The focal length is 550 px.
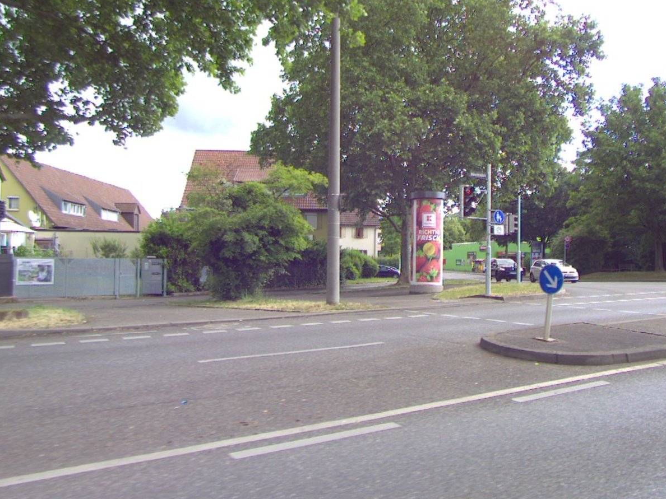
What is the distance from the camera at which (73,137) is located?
576 inches

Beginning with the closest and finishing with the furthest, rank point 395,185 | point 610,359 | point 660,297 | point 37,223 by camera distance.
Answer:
1. point 610,359
2. point 660,297
3. point 395,185
4. point 37,223

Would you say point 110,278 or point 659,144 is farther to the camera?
point 659,144

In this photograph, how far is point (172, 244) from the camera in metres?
27.1

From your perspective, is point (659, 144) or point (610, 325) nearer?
point (610, 325)

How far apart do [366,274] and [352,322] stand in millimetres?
43102

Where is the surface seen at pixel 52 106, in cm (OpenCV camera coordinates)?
(-762, -374, 1483)

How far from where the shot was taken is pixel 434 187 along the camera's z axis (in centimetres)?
2347

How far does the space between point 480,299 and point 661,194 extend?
29398mm

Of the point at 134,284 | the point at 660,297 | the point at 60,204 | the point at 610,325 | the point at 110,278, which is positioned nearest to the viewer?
the point at 610,325

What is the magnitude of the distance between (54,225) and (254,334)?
128 feet

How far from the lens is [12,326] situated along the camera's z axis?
32.4 feet

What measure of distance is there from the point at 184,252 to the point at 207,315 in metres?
16.4

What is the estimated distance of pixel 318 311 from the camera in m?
13.2

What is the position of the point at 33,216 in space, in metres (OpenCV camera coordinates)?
(-23.83, -2.51, 43.50)

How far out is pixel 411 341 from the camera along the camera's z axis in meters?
8.35

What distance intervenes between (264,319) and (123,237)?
34.2 m

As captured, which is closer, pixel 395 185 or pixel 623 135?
pixel 395 185

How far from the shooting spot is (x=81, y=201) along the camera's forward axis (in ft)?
176

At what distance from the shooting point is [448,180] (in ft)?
81.9

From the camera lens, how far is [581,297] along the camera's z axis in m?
16.4

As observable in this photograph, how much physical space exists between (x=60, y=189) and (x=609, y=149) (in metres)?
48.1

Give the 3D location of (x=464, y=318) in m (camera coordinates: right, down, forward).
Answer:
(2.64, 1.35, 11.14)
